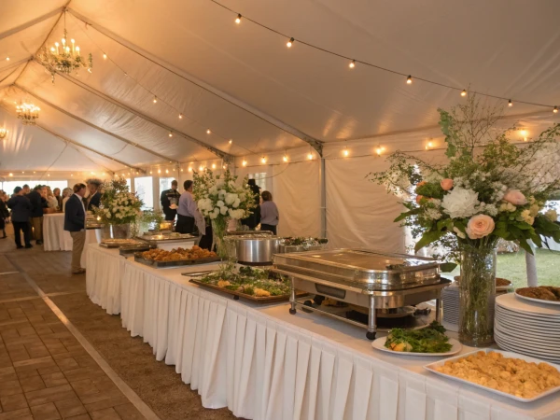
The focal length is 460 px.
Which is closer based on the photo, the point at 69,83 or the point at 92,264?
the point at 92,264

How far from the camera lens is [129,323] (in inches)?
159

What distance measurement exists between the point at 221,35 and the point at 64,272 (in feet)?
14.7

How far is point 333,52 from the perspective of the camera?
15.5 feet

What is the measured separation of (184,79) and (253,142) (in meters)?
2.59

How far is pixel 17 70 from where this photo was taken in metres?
9.00

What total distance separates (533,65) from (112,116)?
858cm

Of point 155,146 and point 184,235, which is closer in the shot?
point 184,235

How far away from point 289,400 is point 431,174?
1.19 m

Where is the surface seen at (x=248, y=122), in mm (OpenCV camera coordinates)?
(-545, -1502, 7942)

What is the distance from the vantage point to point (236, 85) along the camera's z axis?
6.34 m

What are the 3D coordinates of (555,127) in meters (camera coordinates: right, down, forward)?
(0.95, -0.29, 1.67)

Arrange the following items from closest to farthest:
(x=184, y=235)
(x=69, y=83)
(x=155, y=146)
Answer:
(x=184, y=235)
(x=69, y=83)
(x=155, y=146)

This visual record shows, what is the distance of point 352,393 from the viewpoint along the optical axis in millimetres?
1814

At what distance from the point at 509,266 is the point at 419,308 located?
23.1ft

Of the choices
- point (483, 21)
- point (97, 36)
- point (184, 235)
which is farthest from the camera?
point (97, 36)

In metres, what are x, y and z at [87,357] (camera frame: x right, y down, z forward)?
(-1.50, 1.14, 3.50)

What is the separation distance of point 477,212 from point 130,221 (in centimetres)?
444

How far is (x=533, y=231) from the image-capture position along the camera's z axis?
5.65 ft

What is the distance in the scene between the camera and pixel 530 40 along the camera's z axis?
12.7ft

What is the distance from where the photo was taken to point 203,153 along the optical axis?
11235 mm

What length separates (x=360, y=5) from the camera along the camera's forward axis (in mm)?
3871

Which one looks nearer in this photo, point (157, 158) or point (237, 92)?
point (237, 92)
